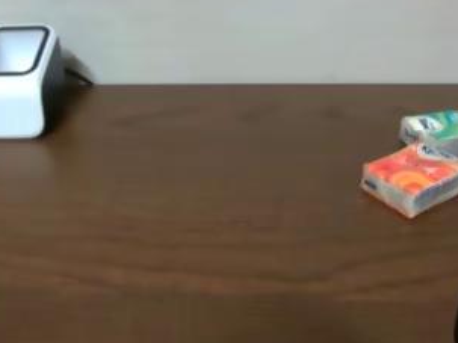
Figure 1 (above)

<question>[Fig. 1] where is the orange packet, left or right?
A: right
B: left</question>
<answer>A</answer>
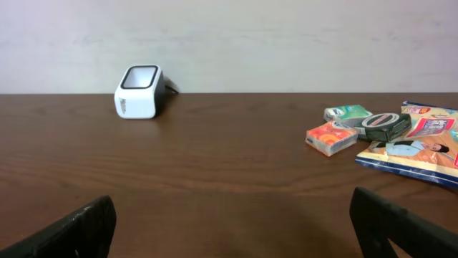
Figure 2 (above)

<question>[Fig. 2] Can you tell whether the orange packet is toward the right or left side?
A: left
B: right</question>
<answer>B</answer>
